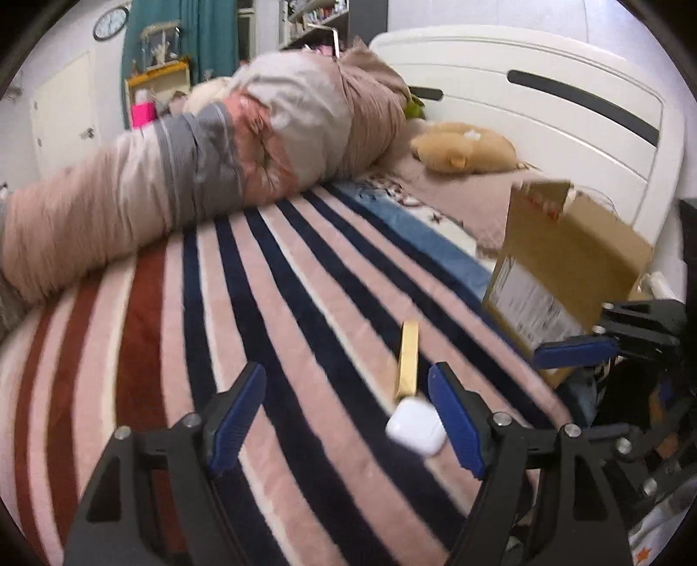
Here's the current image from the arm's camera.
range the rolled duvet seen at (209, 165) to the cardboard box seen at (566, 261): 544 millimeters
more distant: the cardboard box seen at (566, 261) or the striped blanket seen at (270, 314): the striped blanket
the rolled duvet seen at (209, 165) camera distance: 403 millimeters
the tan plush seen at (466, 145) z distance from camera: 469 millimeters
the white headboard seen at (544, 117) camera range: 494 millimeters
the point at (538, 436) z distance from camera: 61 millimeters
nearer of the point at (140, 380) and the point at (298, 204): the point at (140, 380)
